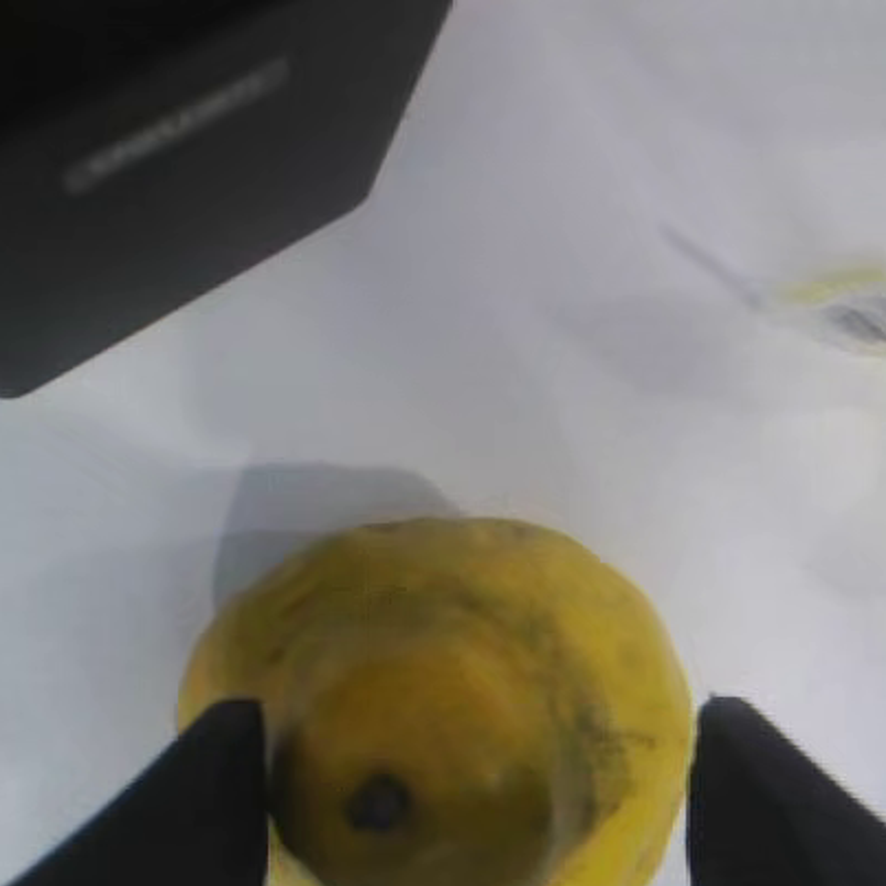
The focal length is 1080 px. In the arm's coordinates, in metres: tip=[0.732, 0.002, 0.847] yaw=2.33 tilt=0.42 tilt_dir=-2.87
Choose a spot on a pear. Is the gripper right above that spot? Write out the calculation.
Pear: pixel (458, 834)
Where the gripper would land: (481, 775)
Error right in the picture ≈ -0.006 m
Error up in the picture ≈ -0.002 m
Picture right, in the arm's axes = (cos(yaw), sin(yaw)) = (cos(2.33), sin(2.33)) = (-0.688, 0.725)
Picture up, in the arm's axes = (-sin(yaw), cos(yaw)) = (-0.725, -0.688)
Move = error right × picture right + error up × picture up = -0.006 × (-0.688, 0.725) + (-0.002) × (-0.725, -0.688) = (0.006, -0.003) m
Target = tip + move = (0.732, 0.002) + (0.006, -0.003) = (0.738, -0.001) m
Distance to move = √(0.006² + (-0.003)²) = 0.007 m
Lined up (within 0.02 m)? 0.007 < 0.02, so yes
